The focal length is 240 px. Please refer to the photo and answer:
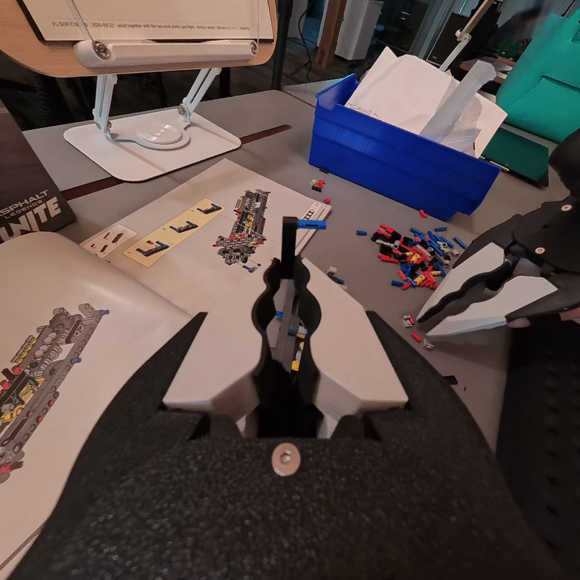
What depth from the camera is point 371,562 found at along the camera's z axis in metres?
0.038

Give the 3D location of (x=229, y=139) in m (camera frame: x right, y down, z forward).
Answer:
(-0.109, -0.271, 0.438)

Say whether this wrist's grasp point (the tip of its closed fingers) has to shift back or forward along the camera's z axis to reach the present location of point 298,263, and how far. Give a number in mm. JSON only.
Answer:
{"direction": "back", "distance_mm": 23}

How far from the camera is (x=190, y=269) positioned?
0.256m

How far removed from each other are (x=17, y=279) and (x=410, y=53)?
6.974 meters

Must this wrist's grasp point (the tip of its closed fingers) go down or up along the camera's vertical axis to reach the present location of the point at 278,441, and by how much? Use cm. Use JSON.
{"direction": "down", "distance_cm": 4.7}

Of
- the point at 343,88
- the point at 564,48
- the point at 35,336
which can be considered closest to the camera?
the point at 35,336

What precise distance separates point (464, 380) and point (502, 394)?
4.0cm

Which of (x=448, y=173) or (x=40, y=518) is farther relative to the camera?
(x=448, y=173)

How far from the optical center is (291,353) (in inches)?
8.46

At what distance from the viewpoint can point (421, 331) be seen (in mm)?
271

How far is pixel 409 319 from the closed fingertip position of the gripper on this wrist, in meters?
0.187

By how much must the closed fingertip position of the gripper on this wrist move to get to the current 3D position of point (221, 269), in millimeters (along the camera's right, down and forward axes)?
(-75, -7, 111)

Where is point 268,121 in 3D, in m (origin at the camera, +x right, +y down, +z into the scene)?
(-0.046, -0.362, 0.522)

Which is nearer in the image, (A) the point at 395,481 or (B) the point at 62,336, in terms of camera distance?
(A) the point at 395,481

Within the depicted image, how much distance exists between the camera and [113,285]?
20.9 centimetres

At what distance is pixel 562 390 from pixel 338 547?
1.067ft

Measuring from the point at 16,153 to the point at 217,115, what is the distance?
38.5 centimetres

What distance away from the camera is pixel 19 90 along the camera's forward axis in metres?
1.508

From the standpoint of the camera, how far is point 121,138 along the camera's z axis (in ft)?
1.207

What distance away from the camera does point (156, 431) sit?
58mm

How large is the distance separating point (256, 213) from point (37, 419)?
28.4cm

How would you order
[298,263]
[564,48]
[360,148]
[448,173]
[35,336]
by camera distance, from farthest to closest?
1. [564,48]
2. [360,148]
3. [448,173]
4. [35,336]
5. [298,263]

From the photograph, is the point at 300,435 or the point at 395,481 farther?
the point at 300,435

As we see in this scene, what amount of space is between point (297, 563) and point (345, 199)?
1.376ft

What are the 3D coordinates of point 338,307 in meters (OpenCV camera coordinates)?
(0.020, 0.007, 0.099)

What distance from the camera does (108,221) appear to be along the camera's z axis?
28.0 centimetres
